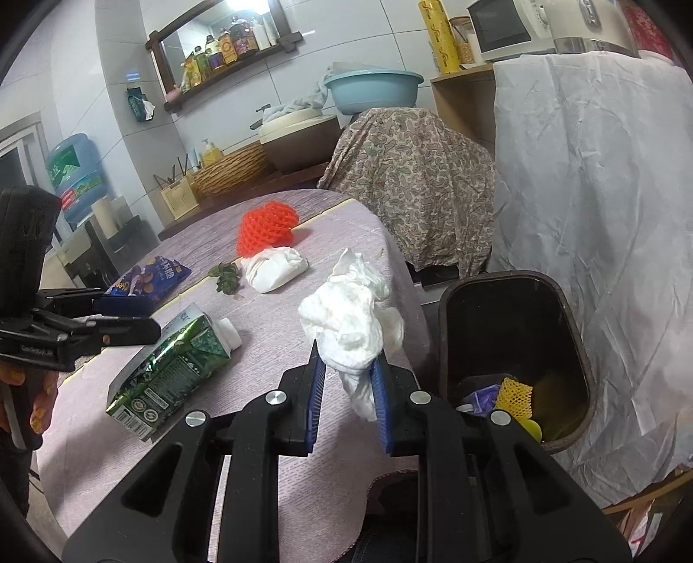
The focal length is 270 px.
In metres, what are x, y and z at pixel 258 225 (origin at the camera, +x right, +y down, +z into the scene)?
(-0.102, -0.062, 0.290)

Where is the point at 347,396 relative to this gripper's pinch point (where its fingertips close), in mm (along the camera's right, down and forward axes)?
(-1, 34, 22)

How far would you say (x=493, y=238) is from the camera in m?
0.74

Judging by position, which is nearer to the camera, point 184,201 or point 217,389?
point 217,389

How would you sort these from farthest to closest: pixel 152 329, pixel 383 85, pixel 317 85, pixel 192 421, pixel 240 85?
1. pixel 240 85
2. pixel 317 85
3. pixel 383 85
4. pixel 152 329
5. pixel 192 421

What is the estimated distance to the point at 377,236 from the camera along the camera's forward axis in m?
0.29

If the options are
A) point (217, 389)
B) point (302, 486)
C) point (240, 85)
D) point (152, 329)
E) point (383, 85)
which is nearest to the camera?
point (302, 486)

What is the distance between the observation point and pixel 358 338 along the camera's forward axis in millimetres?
105

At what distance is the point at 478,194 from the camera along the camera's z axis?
0.78 m

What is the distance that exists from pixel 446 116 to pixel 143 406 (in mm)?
1373

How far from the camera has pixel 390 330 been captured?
0.12m

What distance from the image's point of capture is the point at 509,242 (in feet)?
2.02

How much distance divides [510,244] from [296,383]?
70.2cm

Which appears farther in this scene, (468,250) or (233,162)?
(468,250)

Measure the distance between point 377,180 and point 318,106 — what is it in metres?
0.33

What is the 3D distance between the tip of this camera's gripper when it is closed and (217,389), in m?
0.12

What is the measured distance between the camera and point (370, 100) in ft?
2.34

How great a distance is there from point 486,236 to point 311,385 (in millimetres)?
943

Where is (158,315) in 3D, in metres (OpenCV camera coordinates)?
(-0.269, 0.051, 0.308)

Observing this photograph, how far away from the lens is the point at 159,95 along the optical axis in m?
0.89

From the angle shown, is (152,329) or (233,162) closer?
(152,329)

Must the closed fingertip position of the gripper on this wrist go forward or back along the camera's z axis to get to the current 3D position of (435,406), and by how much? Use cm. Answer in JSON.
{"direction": "back", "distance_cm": 5.5}

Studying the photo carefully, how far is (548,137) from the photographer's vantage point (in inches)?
12.96

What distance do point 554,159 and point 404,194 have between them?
50.7 cm

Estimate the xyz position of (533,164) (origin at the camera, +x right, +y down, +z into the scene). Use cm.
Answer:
(36.9, -22.9, 39.7)

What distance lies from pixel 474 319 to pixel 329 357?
1.402 ft

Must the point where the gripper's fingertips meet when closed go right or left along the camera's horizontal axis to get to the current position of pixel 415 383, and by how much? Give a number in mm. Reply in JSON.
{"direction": "right", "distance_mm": 24}
